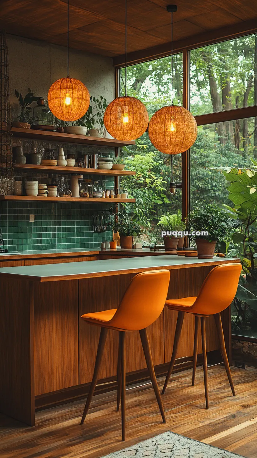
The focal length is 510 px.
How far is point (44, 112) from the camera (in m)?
5.789
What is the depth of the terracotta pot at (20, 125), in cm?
535.2
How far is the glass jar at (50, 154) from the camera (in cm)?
571.5
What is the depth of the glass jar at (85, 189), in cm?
610.5
